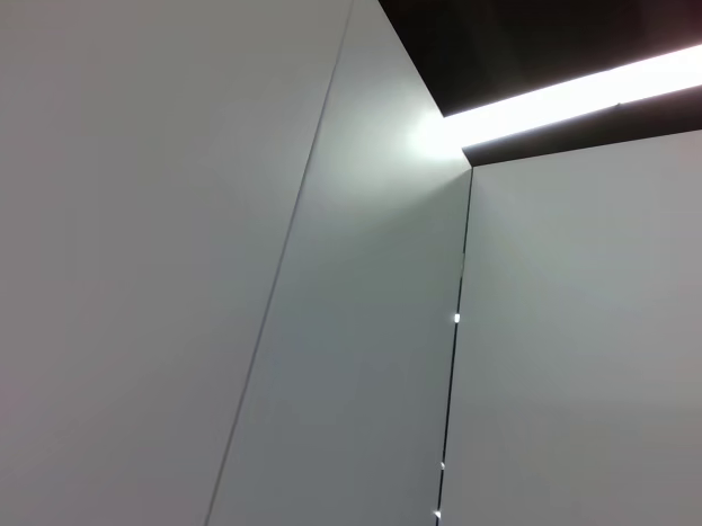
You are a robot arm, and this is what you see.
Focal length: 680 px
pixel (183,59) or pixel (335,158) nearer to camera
pixel (183,59)
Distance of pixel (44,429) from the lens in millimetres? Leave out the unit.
407
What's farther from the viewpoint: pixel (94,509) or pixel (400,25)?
pixel (400,25)
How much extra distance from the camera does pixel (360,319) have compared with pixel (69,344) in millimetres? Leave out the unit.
332
